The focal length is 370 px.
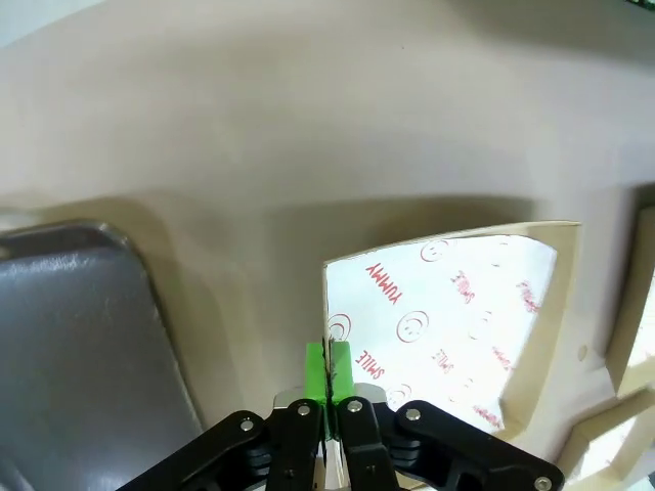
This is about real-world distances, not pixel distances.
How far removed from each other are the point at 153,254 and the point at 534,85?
0.21m

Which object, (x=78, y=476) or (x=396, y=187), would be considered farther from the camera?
(x=78, y=476)

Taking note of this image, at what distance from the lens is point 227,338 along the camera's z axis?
18.5cm

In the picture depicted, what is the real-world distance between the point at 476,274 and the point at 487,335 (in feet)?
0.12

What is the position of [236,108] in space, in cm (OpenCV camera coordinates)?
(-3.8, -6.1, 14.9)

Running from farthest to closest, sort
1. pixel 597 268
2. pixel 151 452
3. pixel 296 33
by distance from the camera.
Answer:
pixel 151 452 → pixel 597 268 → pixel 296 33

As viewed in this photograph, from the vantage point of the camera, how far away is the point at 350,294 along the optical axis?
0.484ft

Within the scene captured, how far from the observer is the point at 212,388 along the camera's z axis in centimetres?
19.5

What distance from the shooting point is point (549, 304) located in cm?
16.8

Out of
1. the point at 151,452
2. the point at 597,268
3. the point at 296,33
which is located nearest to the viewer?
the point at 296,33

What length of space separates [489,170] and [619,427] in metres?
0.26

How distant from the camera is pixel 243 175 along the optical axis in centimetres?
15.8

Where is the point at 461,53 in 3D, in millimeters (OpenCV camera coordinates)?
(62, -90, 146)

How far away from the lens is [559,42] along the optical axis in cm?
14.4

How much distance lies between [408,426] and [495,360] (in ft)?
0.37

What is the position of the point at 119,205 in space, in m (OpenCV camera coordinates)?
(-0.099, -0.022, 0.158)

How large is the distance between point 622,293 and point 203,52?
0.29 m

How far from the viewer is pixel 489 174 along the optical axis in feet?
0.54

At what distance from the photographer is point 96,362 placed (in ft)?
0.61

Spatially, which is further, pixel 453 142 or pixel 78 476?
pixel 78 476

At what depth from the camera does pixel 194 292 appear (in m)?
0.17

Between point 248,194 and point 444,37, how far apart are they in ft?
0.38

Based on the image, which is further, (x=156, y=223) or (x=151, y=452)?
(x=151, y=452)
